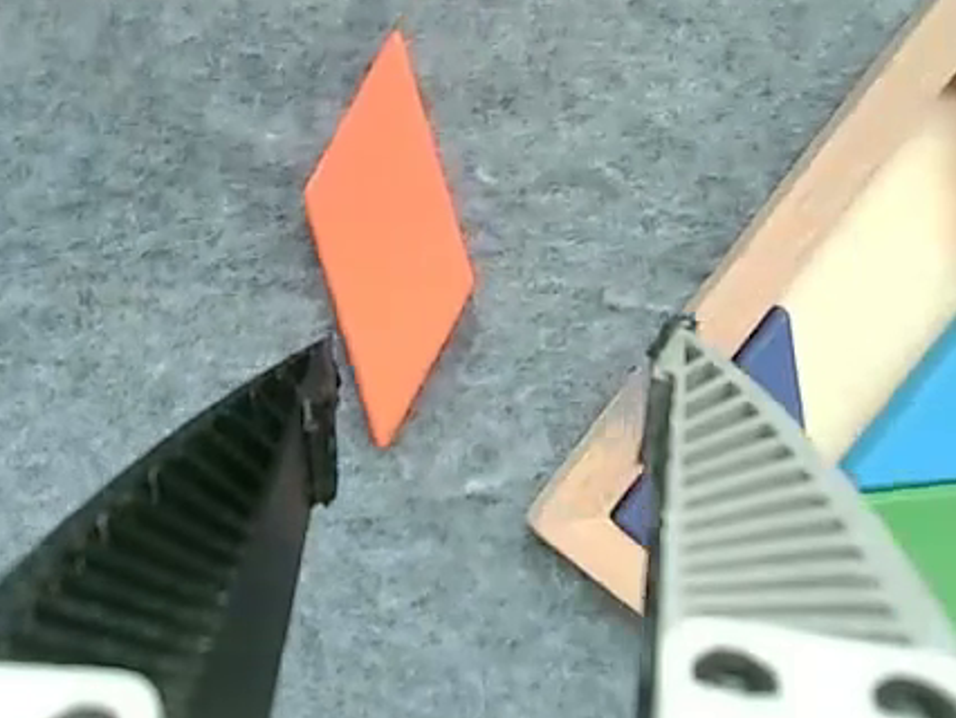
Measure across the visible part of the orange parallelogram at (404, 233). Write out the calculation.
Physical size ≈ 2.6 cm
Edge pixels: (319, 258), (459, 218)
Size in the image = √((459 - 319)² + (258 - 218)²) = 146 px
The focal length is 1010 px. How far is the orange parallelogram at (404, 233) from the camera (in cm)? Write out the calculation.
Distance from the camera = focal length × physical size / size in the image = 1010 × 2.6 / 146 = 18.0 cm
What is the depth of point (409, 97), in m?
0.18
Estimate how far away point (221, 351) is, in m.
0.19
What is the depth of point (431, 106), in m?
0.19
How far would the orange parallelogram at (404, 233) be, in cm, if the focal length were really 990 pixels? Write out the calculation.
Distance from the camera = focal length × physical size / size in the image = 990 × 2.6 / 146 = 17.6 cm
